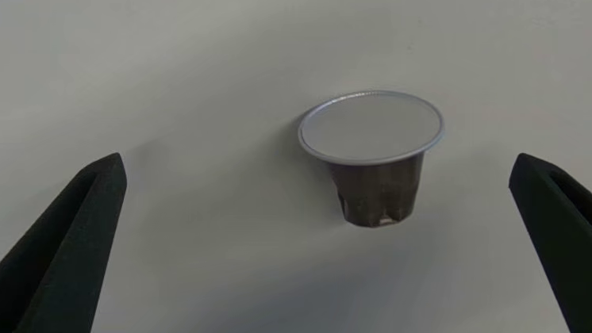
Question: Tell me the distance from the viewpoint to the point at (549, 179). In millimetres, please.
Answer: 111

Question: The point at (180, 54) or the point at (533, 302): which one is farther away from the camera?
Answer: point at (533, 302)

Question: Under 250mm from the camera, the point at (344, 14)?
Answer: Yes.

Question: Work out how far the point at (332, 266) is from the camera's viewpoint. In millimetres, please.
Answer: 159

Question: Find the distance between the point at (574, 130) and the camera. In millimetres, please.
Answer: 155

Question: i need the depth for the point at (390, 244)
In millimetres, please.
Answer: 159

